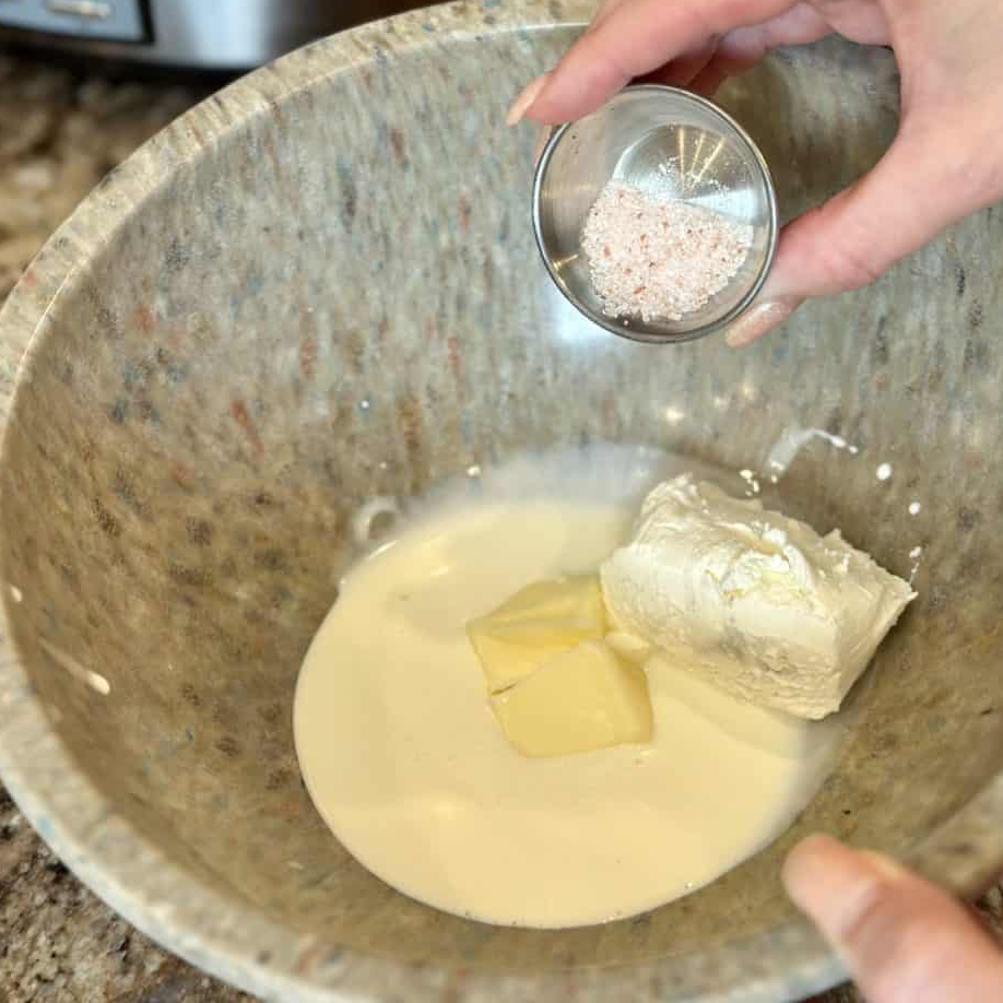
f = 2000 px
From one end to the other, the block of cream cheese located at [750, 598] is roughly 0.076 meters.
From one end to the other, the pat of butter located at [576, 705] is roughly 0.042 meters.
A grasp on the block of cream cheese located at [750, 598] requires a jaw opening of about 0.050 meters.
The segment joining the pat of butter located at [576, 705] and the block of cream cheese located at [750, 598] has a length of 0.056 meters.
